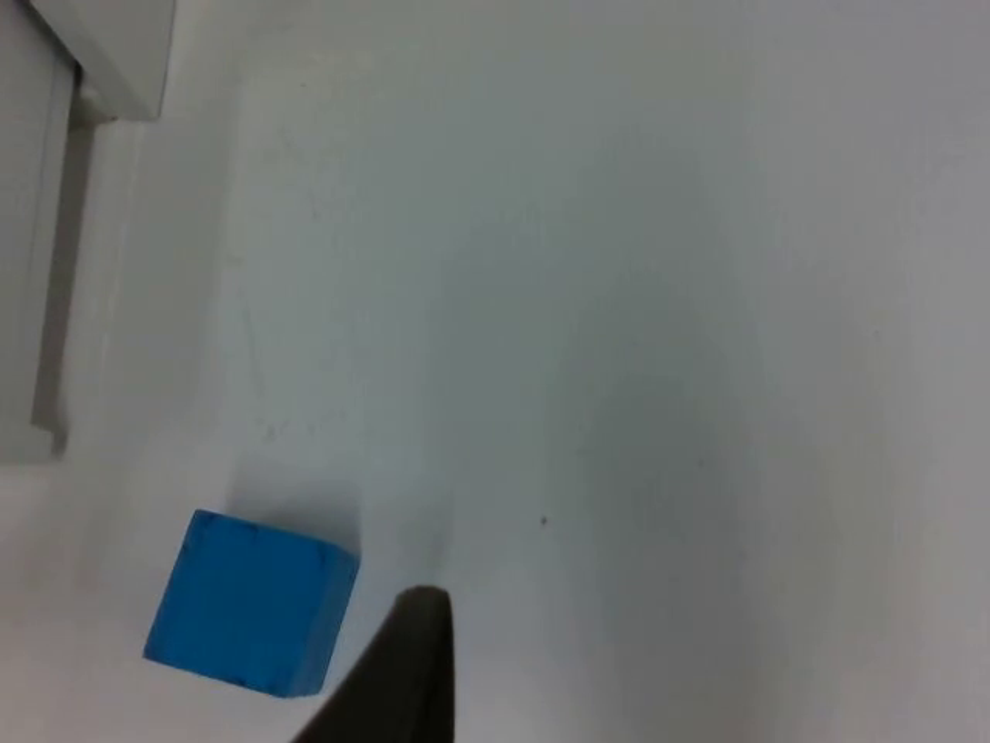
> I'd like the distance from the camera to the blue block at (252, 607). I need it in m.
about 0.298 m
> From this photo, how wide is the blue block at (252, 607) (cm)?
about 6.0 cm
